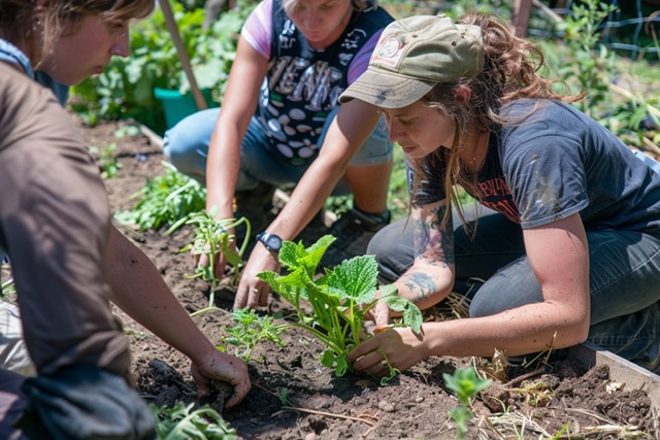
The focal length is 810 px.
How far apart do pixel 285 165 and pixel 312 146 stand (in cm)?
23

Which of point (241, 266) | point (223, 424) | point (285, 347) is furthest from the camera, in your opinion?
point (241, 266)

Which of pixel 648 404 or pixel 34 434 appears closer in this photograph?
pixel 34 434

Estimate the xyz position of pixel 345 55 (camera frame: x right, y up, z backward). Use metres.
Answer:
(0.06, 0.65, -3.19)

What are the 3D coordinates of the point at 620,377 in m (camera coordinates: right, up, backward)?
(0.88, -0.48, -2.47)

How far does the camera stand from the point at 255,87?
327 cm

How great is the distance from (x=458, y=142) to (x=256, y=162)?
1.40 m

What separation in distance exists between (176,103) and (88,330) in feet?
12.2

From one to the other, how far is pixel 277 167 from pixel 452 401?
166 cm

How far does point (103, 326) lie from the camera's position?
1385mm

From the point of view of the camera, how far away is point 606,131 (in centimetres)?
258

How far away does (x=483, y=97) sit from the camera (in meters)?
2.40

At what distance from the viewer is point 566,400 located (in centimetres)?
243

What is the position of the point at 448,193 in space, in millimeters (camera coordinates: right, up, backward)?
(379, 86, -2605)

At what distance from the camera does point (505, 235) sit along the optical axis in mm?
3006

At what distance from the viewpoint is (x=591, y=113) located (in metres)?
4.43

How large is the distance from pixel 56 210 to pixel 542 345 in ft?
5.10

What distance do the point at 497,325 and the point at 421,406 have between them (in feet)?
1.08

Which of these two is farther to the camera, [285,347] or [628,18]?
[628,18]

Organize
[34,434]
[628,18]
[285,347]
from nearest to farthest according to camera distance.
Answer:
[34,434], [285,347], [628,18]

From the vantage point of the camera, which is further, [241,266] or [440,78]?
[241,266]

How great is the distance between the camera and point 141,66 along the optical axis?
5117 millimetres

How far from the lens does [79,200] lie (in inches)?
54.4
